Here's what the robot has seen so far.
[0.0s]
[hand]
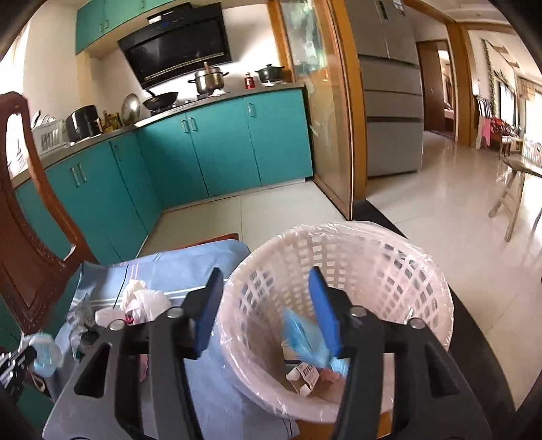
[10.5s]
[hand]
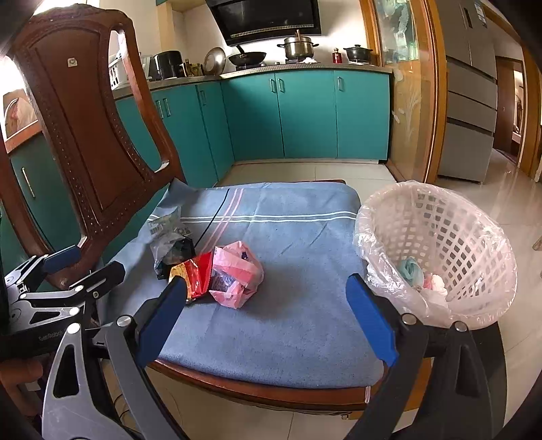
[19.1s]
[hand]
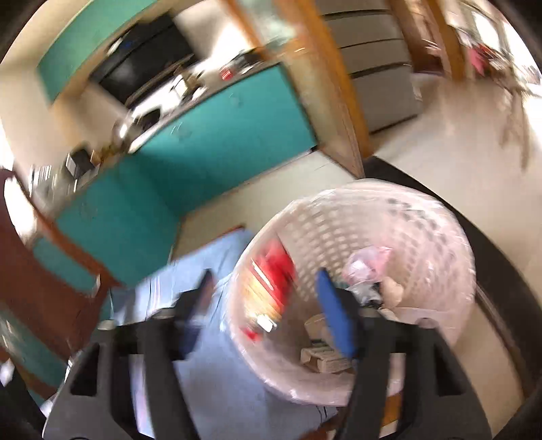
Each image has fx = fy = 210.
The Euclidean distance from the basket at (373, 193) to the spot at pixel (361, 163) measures 0.83m.
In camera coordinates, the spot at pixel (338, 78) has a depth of 0.78m.
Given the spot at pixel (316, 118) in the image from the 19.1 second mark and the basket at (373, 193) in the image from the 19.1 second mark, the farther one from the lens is the spot at pixel (316, 118) in the image from the 19.1 second mark.
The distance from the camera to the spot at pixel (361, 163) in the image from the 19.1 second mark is 0.98m.
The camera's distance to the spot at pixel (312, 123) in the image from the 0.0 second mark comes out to 1.33m.
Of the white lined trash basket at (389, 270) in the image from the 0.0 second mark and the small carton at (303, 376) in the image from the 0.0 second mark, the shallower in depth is the small carton.
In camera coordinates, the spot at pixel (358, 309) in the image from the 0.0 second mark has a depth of 0.08m.
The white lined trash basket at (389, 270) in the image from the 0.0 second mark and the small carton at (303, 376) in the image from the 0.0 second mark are 0.20m apart.
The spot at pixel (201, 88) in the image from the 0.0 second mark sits 1.32m from the camera.
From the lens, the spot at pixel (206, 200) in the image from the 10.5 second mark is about 0.45m away.
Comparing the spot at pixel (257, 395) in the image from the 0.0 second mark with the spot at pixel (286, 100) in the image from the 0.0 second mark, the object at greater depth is the spot at pixel (286, 100) in the image from the 0.0 second mark.
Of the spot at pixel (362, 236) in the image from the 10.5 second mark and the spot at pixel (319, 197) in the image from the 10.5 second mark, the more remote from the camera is the spot at pixel (319, 197) in the image from the 10.5 second mark.
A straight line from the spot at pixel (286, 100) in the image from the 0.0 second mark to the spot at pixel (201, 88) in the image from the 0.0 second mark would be 0.67m long.
